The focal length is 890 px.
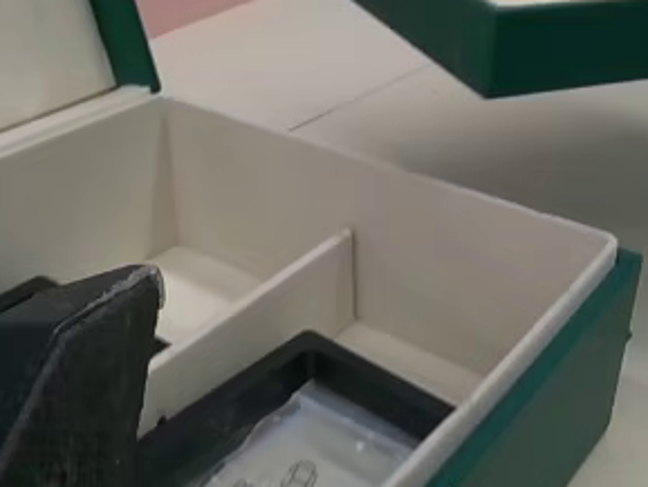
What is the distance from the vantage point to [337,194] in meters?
0.266

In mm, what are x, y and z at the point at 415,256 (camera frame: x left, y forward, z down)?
(-27, 255, 4)

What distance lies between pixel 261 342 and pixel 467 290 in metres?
0.059

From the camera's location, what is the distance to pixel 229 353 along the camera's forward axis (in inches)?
9.45

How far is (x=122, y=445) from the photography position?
0.088m

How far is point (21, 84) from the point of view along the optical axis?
29.0cm

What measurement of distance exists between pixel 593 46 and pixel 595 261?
0.057m

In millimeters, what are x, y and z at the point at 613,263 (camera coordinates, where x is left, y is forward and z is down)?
(-72, 217, 5)

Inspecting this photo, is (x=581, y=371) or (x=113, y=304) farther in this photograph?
(x=581, y=371)

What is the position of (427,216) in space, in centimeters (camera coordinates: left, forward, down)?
(-2.9, 24.8, -0.8)

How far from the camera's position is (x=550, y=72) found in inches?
8.73

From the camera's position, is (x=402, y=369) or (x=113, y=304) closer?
(x=113, y=304)

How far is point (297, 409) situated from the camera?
24.1cm

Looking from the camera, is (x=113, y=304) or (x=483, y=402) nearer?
(x=113, y=304)

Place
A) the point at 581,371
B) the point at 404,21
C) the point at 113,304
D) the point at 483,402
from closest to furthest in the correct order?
1. the point at 113,304
2. the point at 483,402
3. the point at 581,371
4. the point at 404,21

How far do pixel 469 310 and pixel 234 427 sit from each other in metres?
0.072

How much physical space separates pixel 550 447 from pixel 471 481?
0.043 metres

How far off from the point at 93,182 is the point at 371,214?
9.3cm

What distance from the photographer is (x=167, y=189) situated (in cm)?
30.9

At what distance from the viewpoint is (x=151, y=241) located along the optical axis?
1.026 feet

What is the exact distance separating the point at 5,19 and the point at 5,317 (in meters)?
0.232

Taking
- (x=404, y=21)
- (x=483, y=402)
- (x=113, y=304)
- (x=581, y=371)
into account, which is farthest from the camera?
(x=404, y=21)

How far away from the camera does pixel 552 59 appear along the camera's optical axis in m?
0.220
